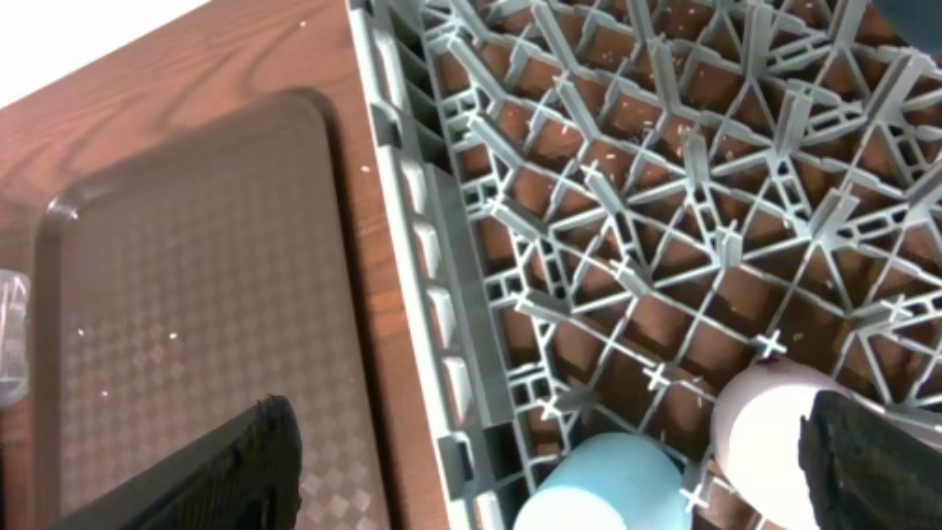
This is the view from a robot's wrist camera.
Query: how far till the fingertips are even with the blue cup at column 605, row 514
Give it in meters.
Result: 0.115 m
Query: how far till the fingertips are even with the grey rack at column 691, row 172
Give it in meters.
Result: 0.257 m
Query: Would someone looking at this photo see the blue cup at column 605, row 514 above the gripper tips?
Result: no
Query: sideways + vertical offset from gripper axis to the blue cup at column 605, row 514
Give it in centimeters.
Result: right 2.8 cm; down 15.2 cm
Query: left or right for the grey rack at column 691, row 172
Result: right
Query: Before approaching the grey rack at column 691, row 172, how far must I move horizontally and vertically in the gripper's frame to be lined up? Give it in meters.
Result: right 0.085 m; down 0.046 m
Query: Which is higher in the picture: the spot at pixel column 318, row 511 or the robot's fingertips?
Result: the robot's fingertips
